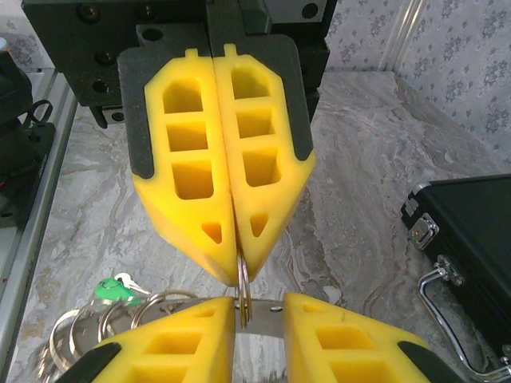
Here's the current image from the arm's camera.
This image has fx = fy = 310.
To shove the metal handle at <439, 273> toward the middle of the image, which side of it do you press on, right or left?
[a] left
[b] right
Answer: b
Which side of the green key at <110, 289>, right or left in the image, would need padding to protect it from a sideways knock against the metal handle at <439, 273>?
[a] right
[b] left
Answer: a
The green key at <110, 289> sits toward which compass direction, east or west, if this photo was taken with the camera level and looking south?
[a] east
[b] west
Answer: a
